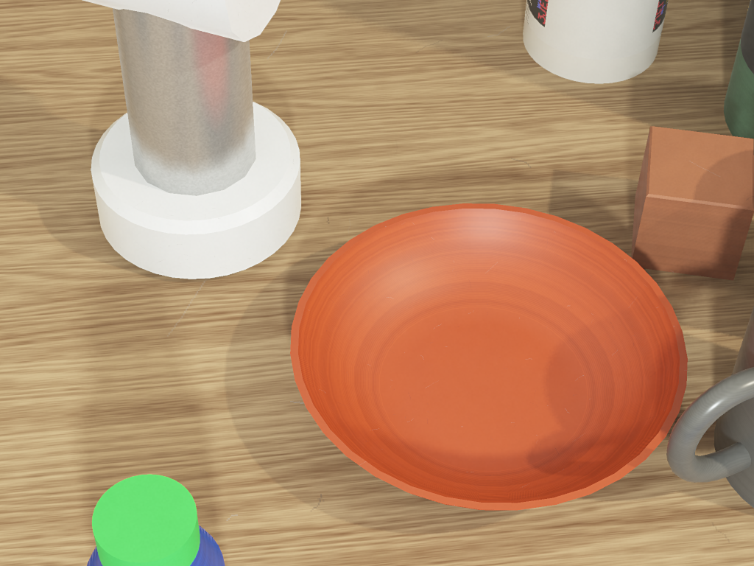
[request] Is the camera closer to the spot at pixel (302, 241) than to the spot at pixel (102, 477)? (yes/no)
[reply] no
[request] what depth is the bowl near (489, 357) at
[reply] approximately 58.6 cm
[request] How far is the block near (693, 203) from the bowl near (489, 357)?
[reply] approximately 10.6 cm
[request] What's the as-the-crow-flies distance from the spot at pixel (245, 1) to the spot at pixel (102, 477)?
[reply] approximately 18.7 cm
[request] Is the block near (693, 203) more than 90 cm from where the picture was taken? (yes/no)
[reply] no
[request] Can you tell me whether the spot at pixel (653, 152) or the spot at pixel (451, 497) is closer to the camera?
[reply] the spot at pixel (451, 497)
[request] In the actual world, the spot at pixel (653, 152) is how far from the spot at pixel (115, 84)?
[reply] approximately 26.4 cm
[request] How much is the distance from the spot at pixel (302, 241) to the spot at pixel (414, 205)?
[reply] approximately 5.5 cm
